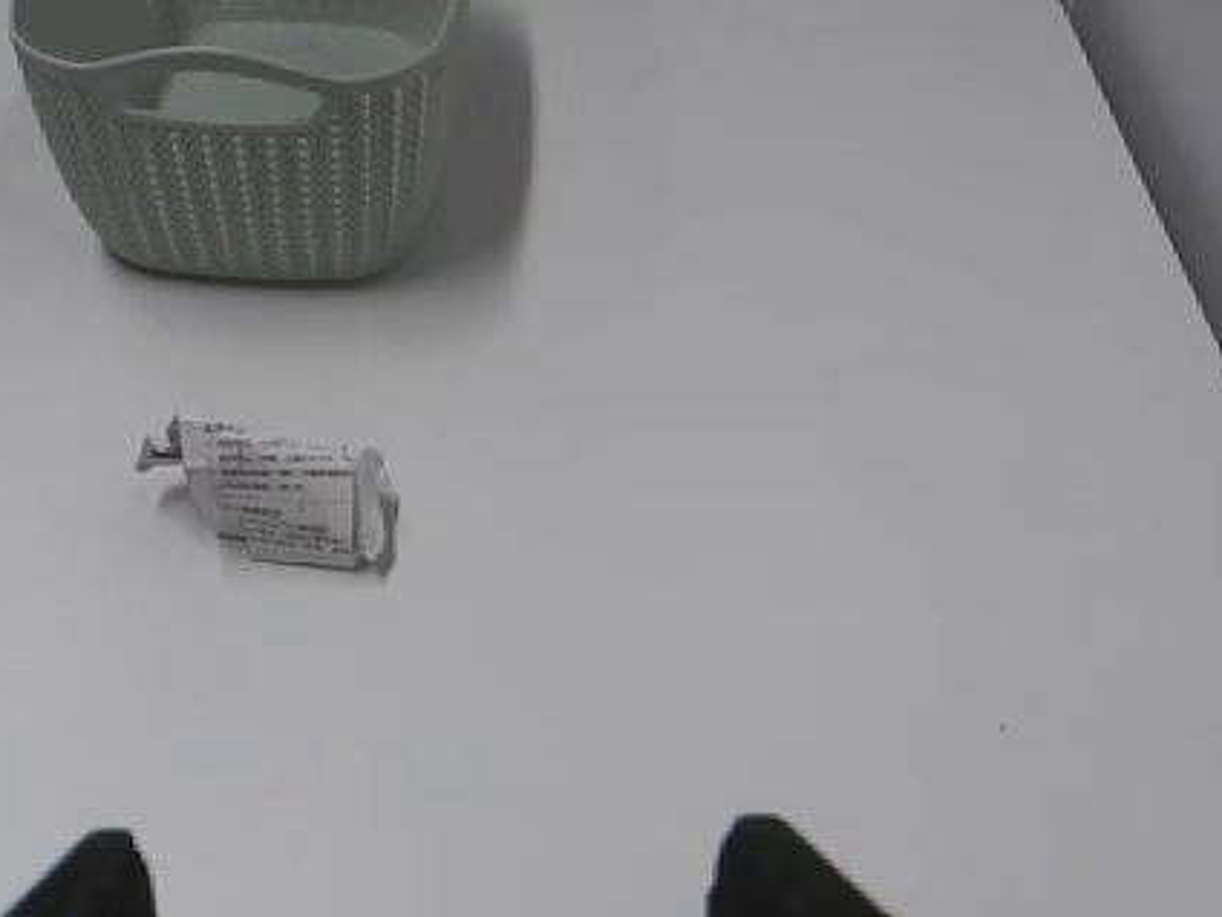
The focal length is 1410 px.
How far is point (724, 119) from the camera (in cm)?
59.7
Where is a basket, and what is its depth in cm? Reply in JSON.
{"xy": [249, 148], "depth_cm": 46.8}
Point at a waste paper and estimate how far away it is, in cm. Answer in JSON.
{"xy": [281, 491], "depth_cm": 42.4}
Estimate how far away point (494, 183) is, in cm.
56.9
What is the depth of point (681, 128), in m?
0.592
